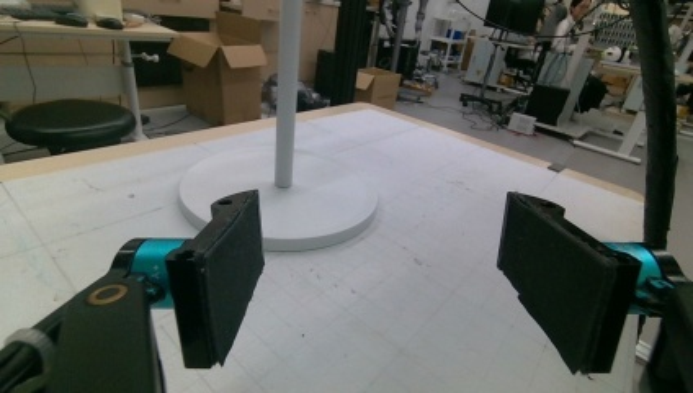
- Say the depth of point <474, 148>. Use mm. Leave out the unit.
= 619
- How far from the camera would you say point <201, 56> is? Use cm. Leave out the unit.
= 215.3
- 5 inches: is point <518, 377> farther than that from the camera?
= yes
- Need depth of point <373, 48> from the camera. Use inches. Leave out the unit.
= 144.6
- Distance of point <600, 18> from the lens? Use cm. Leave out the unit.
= 304.9
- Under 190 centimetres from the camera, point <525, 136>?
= no
